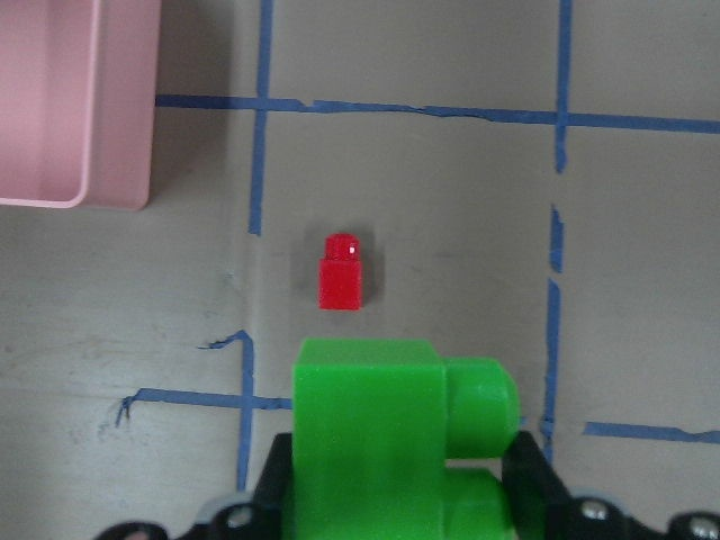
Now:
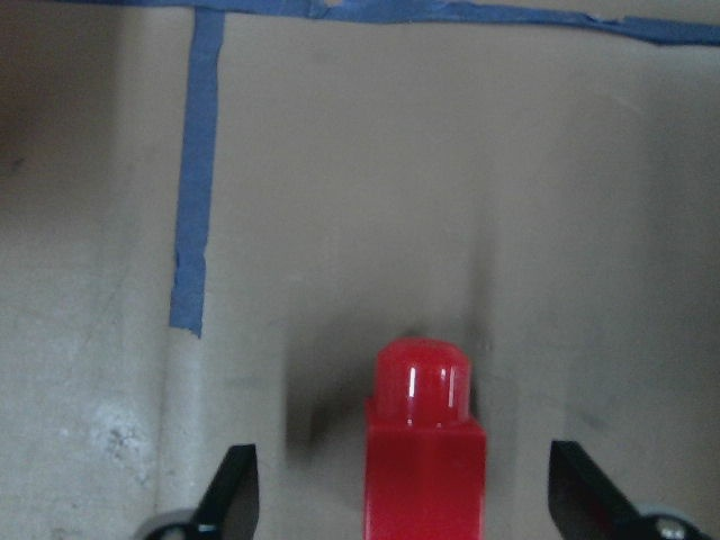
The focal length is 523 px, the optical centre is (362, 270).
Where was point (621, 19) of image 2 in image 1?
[423, 107]
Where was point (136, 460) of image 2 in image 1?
[235, 284]
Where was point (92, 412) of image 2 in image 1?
[219, 266]
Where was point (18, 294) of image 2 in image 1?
[190, 221]
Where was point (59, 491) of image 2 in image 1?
[206, 297]
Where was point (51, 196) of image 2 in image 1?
[202, 183]
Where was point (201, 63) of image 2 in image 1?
[258, 130]
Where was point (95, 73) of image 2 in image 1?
[217, 135]
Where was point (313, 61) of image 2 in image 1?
[302, 128]
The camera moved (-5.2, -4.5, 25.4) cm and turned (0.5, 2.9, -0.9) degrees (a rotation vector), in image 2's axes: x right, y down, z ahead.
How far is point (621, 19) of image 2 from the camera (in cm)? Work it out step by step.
In image 1: (423, 107)
Lens distortion: small
Corrected for the turn = (423, 107) rotated by (-0.5, -2.9, 0.9) degrees = (399, 114)
Shift in x = 399 - 621 = -222 px
Pixels from centre = 399 - 362 = 37 px
Depth = (focal length * move right - pixels from centre * move ahead) / shift = (523 * (-5.2) - 37 * 25.4) / (-222) = (-2719.6 - 939.8) / (-222) = -3659.4 / (-222) = 16.5 cm
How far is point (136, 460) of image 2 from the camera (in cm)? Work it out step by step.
In image 1: (235, 284)
Lens distortion: small
Corrected for the turn = (235, 284) rotated by (-0.5, -2.9, 0.9) degrees = (206, 287)
Shift in y = 287 - 460 = -173 px
Pixels from centre = 287 - 270 = 17 px
Depth = (focal length * move down - pixels from centre * move ahead) / shift = (523 * (-4.5) - 17 * 25.4) / (-173) = (-2353.5 - 431.8) / (-173) = -2785.3 / (-173) = 16.1 cm
